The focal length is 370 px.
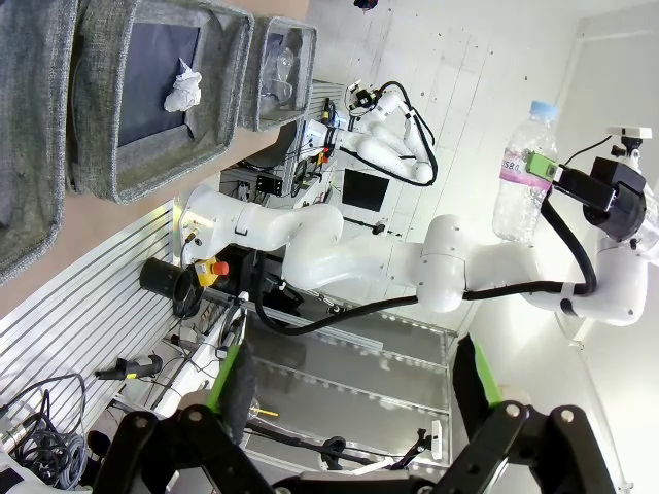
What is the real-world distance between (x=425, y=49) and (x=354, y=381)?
9.942ft

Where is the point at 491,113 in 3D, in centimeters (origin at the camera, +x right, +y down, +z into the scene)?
(144.2, -127.3, 304.5)

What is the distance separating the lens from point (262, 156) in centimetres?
152.1

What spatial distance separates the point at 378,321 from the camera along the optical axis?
4.141m

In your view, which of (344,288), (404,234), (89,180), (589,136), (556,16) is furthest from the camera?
(344,288)

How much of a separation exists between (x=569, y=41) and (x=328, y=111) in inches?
95.51

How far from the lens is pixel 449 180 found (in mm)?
3427

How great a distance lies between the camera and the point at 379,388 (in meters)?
3.191

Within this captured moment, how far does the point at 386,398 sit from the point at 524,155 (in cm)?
306.1

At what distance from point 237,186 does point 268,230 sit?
4.295ft

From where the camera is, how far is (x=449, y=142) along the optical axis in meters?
3.260

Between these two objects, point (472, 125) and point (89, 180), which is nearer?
point (89, 180)

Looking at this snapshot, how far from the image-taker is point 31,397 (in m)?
0.450

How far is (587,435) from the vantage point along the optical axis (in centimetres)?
7.9

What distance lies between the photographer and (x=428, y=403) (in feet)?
10.281

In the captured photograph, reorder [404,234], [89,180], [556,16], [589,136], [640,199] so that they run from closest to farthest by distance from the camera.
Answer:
[89,180], [640,199], [589,136], [556,16], [404,234]

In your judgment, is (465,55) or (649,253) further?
(465,55)

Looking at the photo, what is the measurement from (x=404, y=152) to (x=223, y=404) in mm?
2032

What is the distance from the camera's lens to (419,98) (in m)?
3.135

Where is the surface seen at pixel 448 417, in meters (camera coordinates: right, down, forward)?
(1.034, 1.482, 3.043)

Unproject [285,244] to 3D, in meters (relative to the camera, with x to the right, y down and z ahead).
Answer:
(-0.119, -0.021, 0.919)

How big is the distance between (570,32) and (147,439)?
3867 millimetres

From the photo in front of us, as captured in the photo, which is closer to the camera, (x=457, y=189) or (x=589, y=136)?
(x=589, y=136)
